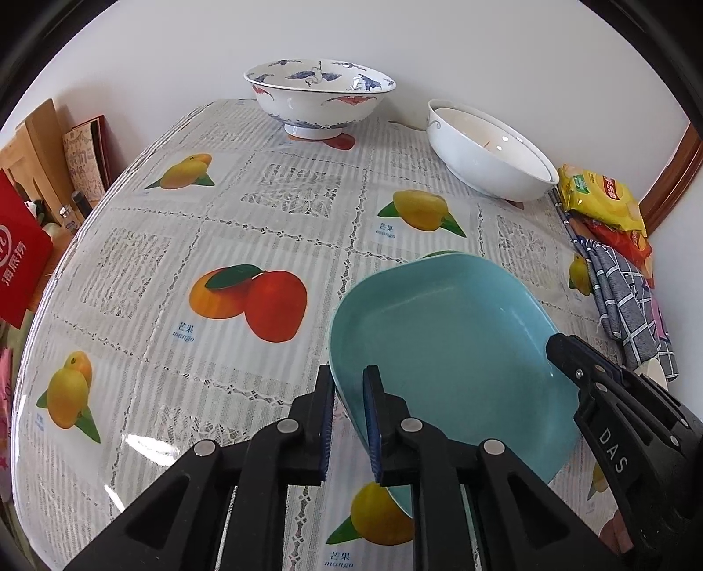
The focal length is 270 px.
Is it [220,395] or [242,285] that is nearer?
[220,395]

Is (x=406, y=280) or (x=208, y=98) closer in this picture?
(x=406, y=280)

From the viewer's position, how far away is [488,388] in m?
0.132

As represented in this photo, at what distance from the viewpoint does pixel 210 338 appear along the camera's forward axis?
0.156 meters

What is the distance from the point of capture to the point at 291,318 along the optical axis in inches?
6.76

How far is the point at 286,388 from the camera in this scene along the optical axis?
0.151m

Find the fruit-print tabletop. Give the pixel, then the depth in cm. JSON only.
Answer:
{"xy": [245, 219], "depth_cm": 20.3}

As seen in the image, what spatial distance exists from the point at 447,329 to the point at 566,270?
9.70 inches

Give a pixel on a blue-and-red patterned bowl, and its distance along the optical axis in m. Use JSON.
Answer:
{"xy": [320, 95], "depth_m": 0.196}

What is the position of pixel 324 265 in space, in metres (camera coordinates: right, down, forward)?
(-0.016, -0.029, 0.195)

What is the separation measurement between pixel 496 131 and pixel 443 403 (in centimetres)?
41.0

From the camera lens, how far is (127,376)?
5.16 inches

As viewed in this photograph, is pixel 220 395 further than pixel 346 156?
No

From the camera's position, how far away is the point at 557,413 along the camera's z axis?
0.387 ft

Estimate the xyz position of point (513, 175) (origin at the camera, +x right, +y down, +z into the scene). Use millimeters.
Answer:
(174, -136, 219)

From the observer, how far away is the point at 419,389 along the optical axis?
12.9 centimetres

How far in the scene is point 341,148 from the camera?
27.9 centimetres

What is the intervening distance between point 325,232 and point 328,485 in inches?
7.02
